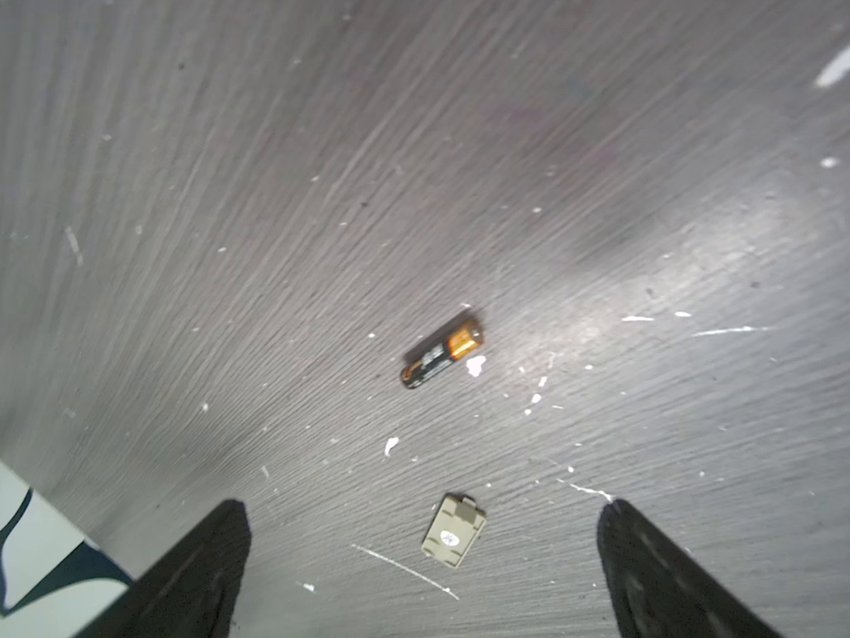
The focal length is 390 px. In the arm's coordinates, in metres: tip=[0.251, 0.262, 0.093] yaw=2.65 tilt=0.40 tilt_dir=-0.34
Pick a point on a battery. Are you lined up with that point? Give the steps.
Battery: pixel (441, 352)
Spot straight below the gripper: (498, 329)
Error right in the picture ≈ -0.022 m
Error up in the picture ≈ -0.013 m
Picture right, in the arm's axes = (cos(yaw), sin(yaw)) = (cos(2.65), sin(2.65)) = (-0.882, 0.472)
Picture up, in the arm's axes = (-sin(yaw), cos(yaw)) = (-0.472, -0.882)
Move = error right * picture right + error up * picture up = -0.022 * (-0.882, 0.472) + (-0.013) * (-0.472, -0.882) = (0.026, 0.001) m
Goal = tip + move = (0.251, 0.262) + (0.026, 0.001) = (0.277, 0.263) m
Length of the move = sqrt(0.026^2 + 0.001^2) = 0.026 m
Lined up (within 0.02 m)? 0.026 >= 0.02, so no
